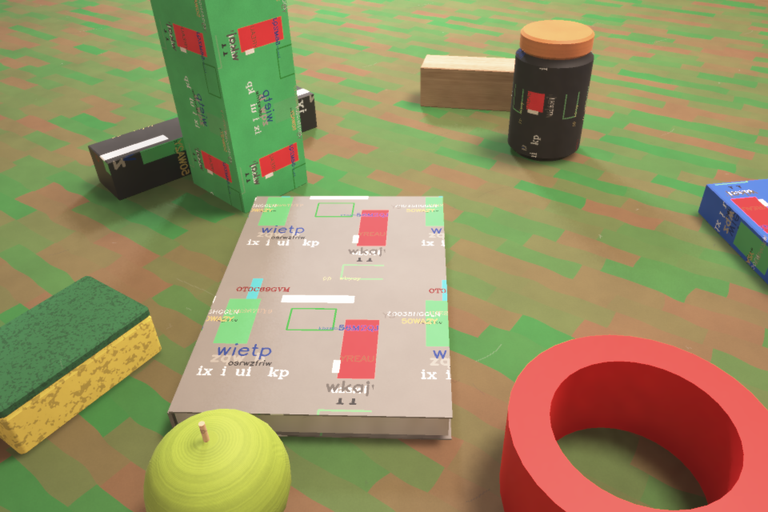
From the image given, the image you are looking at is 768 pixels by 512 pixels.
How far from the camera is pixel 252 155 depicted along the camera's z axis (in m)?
0.481

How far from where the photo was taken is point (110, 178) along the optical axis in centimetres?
51.1

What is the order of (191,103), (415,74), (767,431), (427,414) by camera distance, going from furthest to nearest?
(415,74)
(191,103)
(427,414)
(767,431)

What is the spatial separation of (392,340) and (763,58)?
64.3cm

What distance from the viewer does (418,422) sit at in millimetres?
317

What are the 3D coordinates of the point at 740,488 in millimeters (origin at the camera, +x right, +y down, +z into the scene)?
(135, 88, 240)

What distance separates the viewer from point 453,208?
1.628 ft

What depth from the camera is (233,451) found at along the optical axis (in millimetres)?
253

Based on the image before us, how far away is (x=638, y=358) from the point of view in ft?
0.972

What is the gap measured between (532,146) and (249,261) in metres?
0.267

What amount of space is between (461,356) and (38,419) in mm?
225

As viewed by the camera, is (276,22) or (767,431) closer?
(767,431)

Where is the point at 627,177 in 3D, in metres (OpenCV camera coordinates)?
(0.203, -0.066, 0.527)

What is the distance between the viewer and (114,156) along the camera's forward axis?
50.9 cm

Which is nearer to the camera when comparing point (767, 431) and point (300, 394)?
point (767, 431)

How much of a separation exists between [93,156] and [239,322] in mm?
253

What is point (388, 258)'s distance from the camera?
41.6cm
